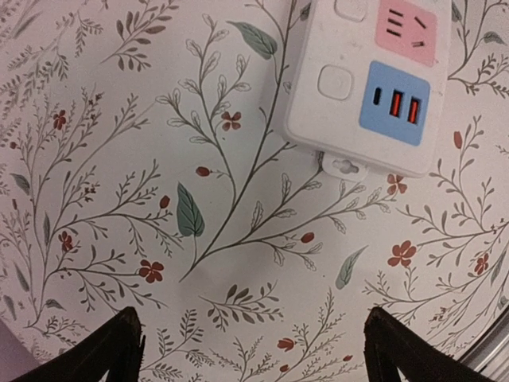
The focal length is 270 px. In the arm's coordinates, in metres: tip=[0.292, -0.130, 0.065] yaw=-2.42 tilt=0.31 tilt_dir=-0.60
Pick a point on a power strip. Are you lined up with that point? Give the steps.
Power strip: at (367, 99)
Spot straight below the gripper: (261, 260)
Offset right in the picture ≈ 0.049 m
Offset up in the picture ≈ 0.089 m
Picture right, in the arm's axes = (cos(yaw), sin(yaw)) = (cos(-2.42), sin(-2.42)) = (-0.751, -0.661)
Picture up, in the arm's axes = (-sin(yaw), cos(yaw)) = (0.661, -0.751)
Move = offset right × picture right + offset up × picture up = 0.049 × (-0.751, -0.661) + 0.089 × (0.661, -0.751) = (0.022, -0.099) m
Target = tip + move = (0.292, -0.130) + (0.022, -0.099) = (0.314, -0.229) m
Length of the move = √(0.022² + (-0.099)²) = 0.101 m
Lined up (within 0.02 m)? 0.101 ≥ 0.02, so no
